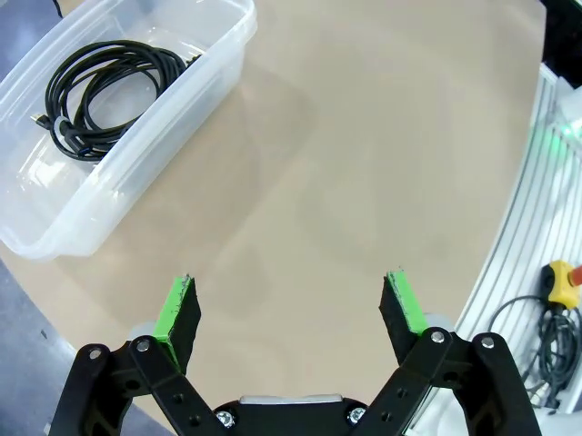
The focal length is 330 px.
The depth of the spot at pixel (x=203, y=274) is 32.6 cm.
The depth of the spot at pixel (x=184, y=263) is 32.7 cm.
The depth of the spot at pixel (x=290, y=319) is 32.3 cm.
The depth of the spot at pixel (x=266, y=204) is 35.0 cm.
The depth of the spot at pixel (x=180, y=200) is 34.2 cm.
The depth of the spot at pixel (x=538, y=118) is 61.9 cm.
